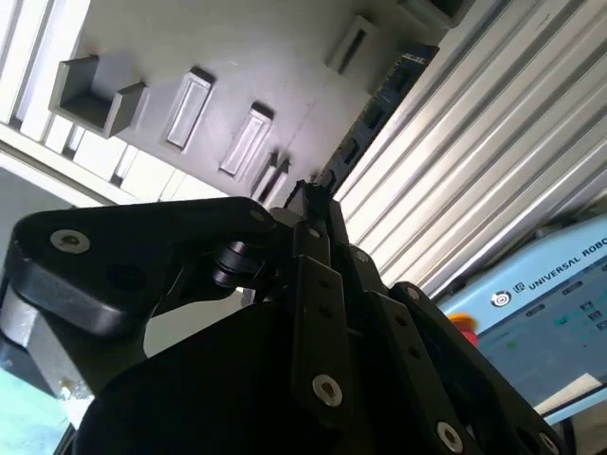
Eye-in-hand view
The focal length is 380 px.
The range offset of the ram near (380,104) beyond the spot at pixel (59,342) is 0.077 meters.
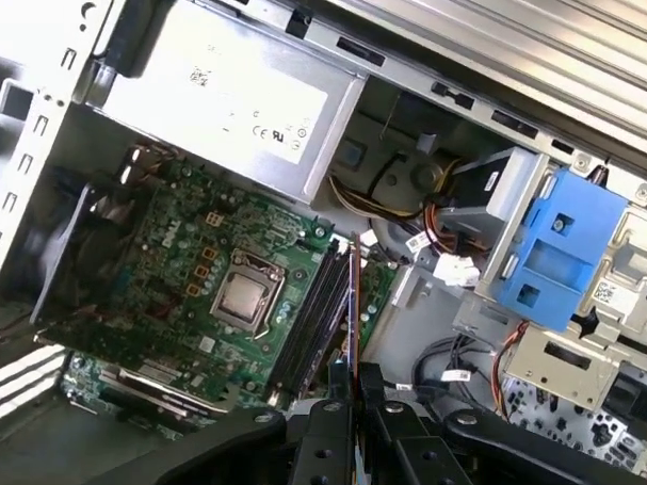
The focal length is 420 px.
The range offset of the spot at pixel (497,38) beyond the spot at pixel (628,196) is 0.150 meters.
